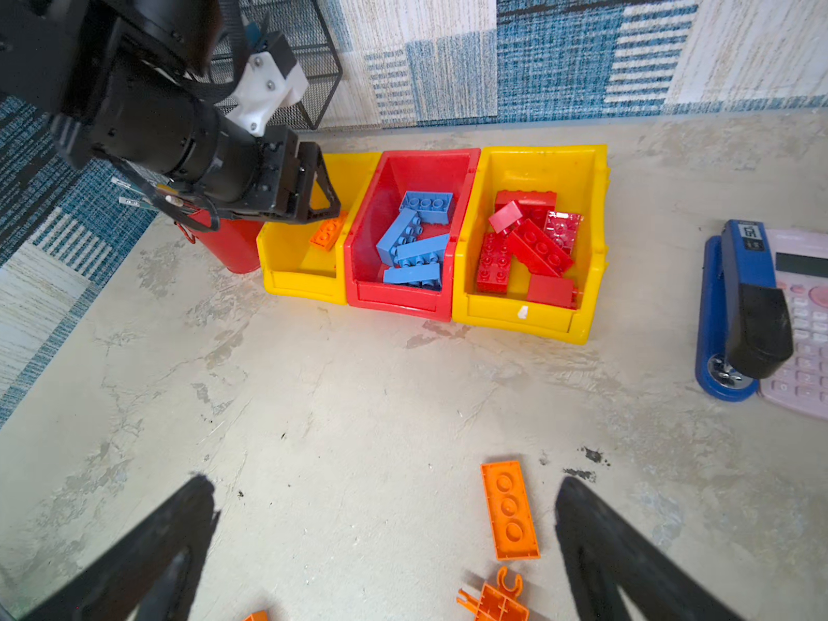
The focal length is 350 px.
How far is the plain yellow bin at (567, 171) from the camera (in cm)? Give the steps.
Actual span ≈ 18.2 cm
Opposite edges: (518, 331), (551, 146)
Span in the image = √((551 - 518)² + (331 - 146)²) = 188 px
Distance from the camera = focal length × actual span / span in the image = 350 × 18.2 / 188 = 33.9 cm
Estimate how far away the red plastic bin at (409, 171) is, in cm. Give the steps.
Actual span ≈ 18.2 cm
Opposite edges: (392, 311), (420, 151)
Span in the image = √((420 - 392)² + (311 - 151)²) = 162 px
Distance from the camera = focal length × actual span / span in the image = 350 × 18.2 / 162 = 39.3 cm
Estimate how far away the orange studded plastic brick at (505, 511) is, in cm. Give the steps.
Actual span ≈ 3.1 cm
Opposite edges: (489, 514), (529, 507)
Span in the image = √((529 - 489)² + (514 - 507)²) = 41 px
Distance from the camera = focal length × actual span / span in the image = 350 × 3.1 / 41 = 26.5 cm
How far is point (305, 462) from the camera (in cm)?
35.4
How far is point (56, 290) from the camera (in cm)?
60.2
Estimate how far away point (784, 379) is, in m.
0.267
